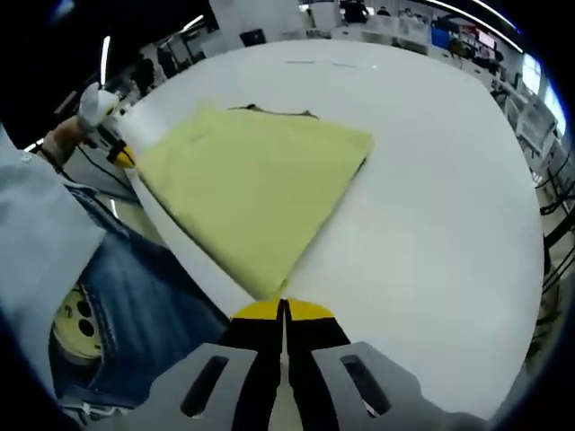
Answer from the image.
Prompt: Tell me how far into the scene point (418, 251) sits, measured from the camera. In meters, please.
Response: About 0.131 m

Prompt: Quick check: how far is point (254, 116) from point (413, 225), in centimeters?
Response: About 29.1 cm

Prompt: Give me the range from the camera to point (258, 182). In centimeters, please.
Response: About 20.7 cm

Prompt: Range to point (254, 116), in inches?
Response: About 11.6 in

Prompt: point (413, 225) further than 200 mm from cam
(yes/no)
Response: No

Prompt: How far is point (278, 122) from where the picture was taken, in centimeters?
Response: About 26.8 cm

